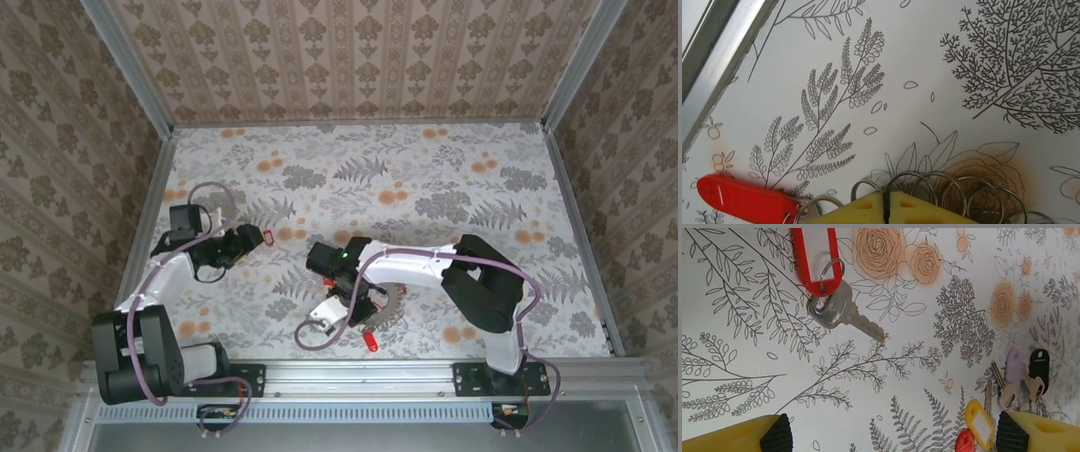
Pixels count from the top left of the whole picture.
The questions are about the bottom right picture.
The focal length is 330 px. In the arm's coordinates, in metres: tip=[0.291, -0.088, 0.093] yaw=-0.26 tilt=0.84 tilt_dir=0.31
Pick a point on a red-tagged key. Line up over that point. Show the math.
Red-tagged key: pixel (817, 247)
Going straight down, the gripper lands at: (774, 378)
Error right in the picture ~ 0.021 m
Error up in the picture ~ 0.061 m
Picture right, in the arm's axes = (cos(yaw), sin(yaw)) = (cos(-0.26), sin(-0.26)) = (0.966, -0.257)
Picture up, in the arm's axes = (-sin(yaw), cos(yaw)) = (0.257, 0.966)
Move = error right * picture right + error up * picture up = 0.021 * (0.966, -0.257) + 0.061 * (0.257, 0.966) = (0.036, 0.054) m
Target = tip + move = (0.291, -0.088) + (0.036, 0.054) = (0.327, -0.034) m
Length of the move = sqrt(0.036**2 + 0.054**2) = 0.065 m
Lined up already (within 0.02 m)? 0.065 >= 0.02, so no
